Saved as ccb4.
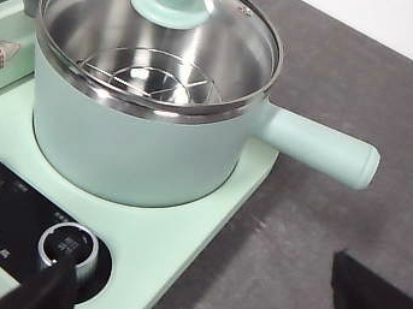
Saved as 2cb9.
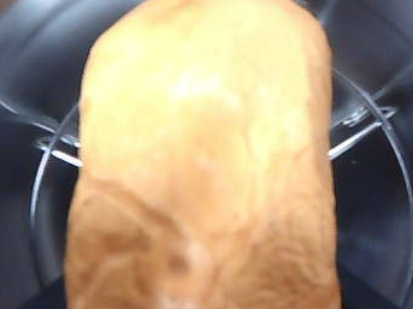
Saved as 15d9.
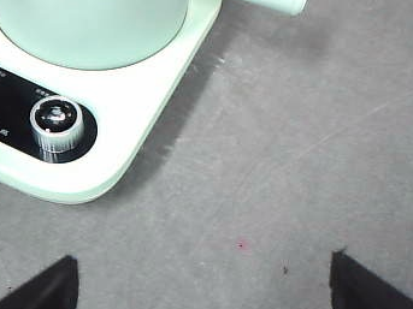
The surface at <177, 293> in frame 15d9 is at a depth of 38.4 centimeters.
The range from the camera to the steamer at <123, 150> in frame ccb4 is 31.9 centimeters.
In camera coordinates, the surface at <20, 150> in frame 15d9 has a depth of 35.5 centimeters.
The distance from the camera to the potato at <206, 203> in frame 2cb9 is 7.9 centimeters.
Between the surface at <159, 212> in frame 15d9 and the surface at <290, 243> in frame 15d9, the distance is 10.3 centimeters.
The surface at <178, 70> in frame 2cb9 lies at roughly 8.4 centimeters from the camera.
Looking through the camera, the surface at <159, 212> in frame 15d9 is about 41.2 centimeters away.
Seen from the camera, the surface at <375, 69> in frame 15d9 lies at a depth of 51.6 centimeters.
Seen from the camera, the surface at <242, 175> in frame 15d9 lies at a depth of 43.8 centimeters.
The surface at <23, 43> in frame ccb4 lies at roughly 39.4 centimeters from the camera.
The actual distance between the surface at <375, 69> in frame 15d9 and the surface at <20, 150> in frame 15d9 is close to 33.4 centimeters.
